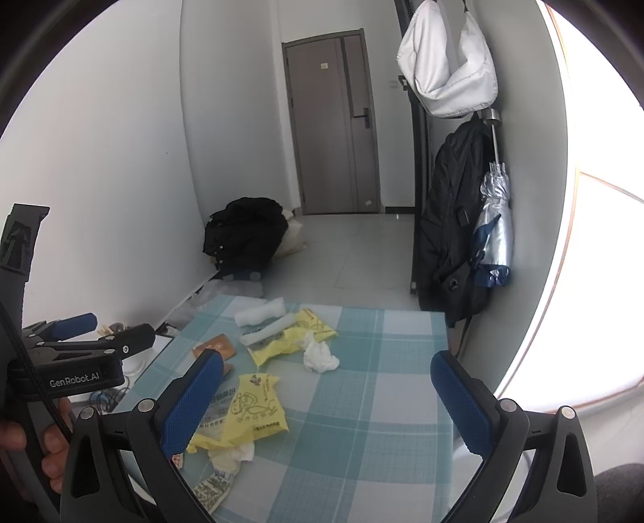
Q1. Need the farther of pixel 164,258 and pixel 274,326 from the camera. Reply in plain English.
A1. From the camera's viewpoint, the farther of pixel 164,258 and pixel 274,326 is pixel 164,258.

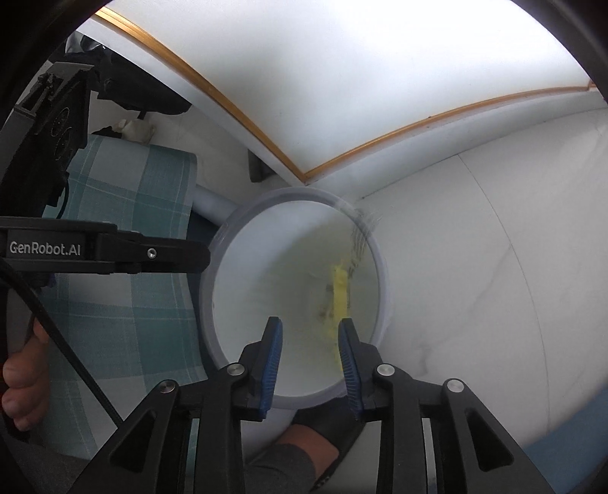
Q2. Need the farther of pixel 145,330 and pixel 487,383 from the camera. Reply in plain English.
A2. From the camera's viewpoint, the farther of pixel 145,330 and pixel 487,383 is pixel 487,383.

